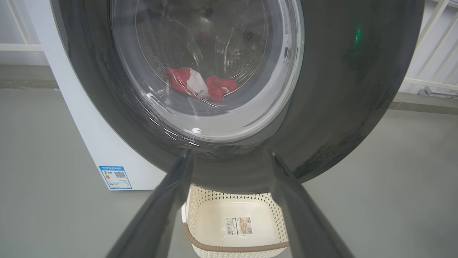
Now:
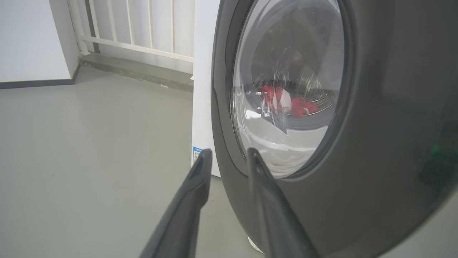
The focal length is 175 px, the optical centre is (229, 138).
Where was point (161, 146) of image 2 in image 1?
[64, 173]
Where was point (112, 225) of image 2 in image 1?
out of view
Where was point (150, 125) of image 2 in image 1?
[45, 147]
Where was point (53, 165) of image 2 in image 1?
out of view
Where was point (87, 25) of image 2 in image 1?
out of view
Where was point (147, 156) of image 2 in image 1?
[44, 192]
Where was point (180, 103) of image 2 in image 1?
hidden
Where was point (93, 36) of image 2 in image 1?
out of view
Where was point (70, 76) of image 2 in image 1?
out of view
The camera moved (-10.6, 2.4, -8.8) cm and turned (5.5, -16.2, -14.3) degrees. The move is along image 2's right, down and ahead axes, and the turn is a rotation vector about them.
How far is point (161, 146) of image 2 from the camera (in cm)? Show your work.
Same point in image 1: (64, 173)
Lens distortion: too large to triangulate
Depth by eye ≈ 86.2 cm
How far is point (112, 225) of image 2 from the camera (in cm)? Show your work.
Same point in image 1: out of view, so can't triangulate
Depth by eye ≈ 52.6 cm
